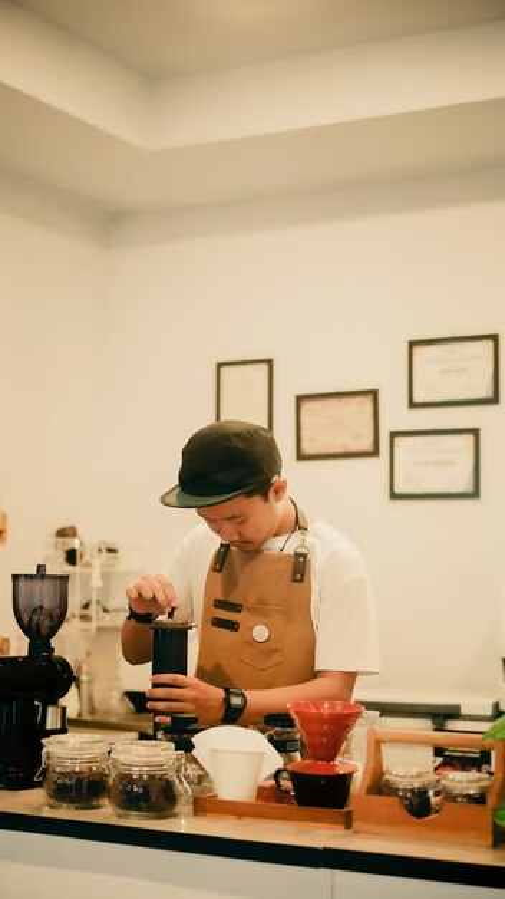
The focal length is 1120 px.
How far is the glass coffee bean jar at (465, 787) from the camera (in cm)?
206.2
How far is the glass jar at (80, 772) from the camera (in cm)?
226.8
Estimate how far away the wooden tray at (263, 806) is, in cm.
214.8
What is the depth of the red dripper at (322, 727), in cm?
216.6
